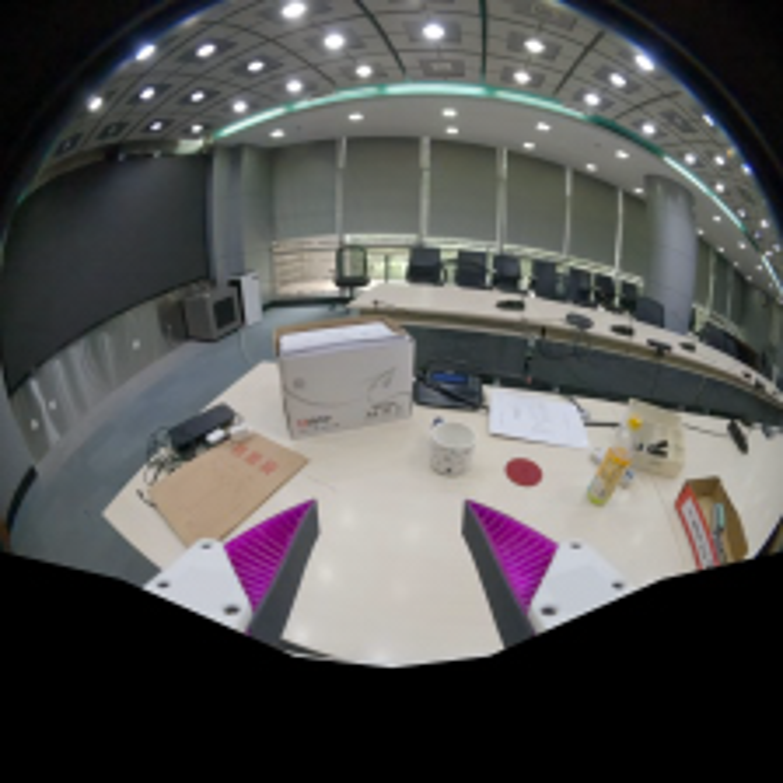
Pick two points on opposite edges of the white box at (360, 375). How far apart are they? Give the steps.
Physical span ~ 30.1 cm
Opposite edges: (281, 387), (409, 369)
Apparent span = sqrt((409 - 281)**2 + (387 - 369)**2) = 129 px
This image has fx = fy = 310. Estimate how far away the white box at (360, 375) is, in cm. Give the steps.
Depth = focal length * physical span / apparent span = 310 * 30.1 / 129 = 72.3 cm
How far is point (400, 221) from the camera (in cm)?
463.6
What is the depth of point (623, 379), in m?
1.945
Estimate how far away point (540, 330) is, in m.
1.785
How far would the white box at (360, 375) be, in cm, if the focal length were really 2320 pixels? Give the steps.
Depth = focal length * physical span / apparent span = 2320 * 30.1 / 129 = 541.3 cm
